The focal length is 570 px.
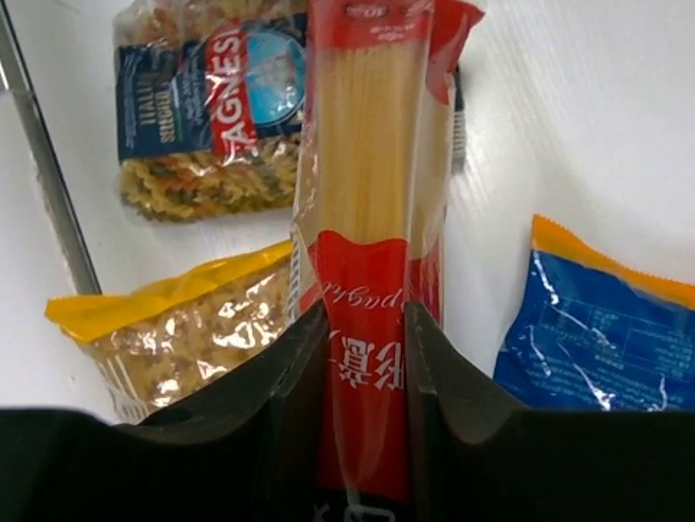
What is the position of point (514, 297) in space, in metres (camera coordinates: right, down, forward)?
(0.099, 0.022, 0.331)

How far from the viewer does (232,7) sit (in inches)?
11.64

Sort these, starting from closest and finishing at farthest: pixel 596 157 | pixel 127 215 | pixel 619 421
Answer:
pixel 619 421 → pixel 596 157 → pixel 127 215

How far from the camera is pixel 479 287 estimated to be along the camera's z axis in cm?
33.5

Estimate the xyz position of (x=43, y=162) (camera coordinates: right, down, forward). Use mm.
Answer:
(-196, -64, 378)

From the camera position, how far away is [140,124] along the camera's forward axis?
0.30 metres

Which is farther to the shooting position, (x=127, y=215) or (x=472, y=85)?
(x=127, y=215)

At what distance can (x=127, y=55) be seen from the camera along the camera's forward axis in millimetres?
302

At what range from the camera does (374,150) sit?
0.18 meters

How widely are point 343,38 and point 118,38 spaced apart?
0.16 m

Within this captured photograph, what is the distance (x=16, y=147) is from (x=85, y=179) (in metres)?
0.05

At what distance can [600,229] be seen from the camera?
0.32 metres

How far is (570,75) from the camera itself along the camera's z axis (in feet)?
1.04

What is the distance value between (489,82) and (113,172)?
0.24 metres

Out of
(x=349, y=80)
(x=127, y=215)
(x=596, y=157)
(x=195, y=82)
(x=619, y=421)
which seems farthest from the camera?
(x=127, y=215)

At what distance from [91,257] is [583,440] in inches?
15.29

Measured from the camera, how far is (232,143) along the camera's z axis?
0.29 meters

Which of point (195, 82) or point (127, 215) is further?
point (127, 215)

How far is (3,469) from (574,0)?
0.36m

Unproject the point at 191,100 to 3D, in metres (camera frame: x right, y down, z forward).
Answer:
(-0.078, -0.081, 0.289)

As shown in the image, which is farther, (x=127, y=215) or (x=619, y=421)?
(x=127, y=215)

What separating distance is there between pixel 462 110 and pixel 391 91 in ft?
0.47

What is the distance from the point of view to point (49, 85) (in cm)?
37.6
